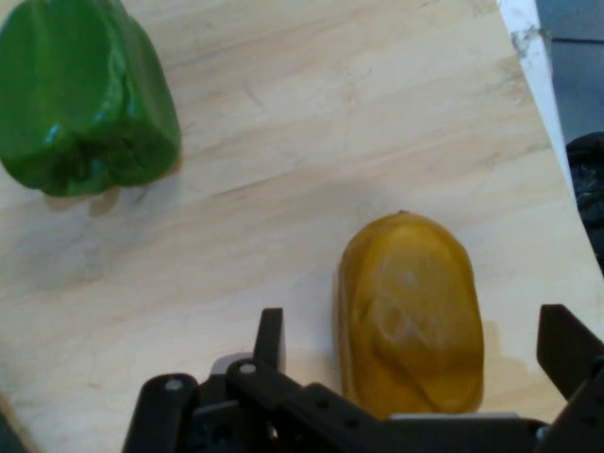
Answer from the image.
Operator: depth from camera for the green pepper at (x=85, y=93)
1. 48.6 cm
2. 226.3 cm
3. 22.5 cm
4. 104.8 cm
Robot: 3
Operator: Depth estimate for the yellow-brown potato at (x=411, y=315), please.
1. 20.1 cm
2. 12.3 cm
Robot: 1
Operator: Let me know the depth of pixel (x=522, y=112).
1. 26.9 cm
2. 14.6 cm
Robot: 1
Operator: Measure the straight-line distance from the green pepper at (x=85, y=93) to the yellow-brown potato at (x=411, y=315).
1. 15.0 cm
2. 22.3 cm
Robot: 1
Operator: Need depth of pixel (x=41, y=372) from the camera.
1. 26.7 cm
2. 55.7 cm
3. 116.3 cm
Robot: 1
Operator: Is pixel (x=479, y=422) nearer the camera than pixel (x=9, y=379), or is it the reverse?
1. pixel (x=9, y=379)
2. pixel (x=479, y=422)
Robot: 2
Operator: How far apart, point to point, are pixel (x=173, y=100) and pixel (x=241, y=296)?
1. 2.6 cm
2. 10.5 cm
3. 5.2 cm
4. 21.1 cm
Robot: 2
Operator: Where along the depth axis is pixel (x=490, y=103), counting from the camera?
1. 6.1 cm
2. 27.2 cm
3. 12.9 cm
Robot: 2
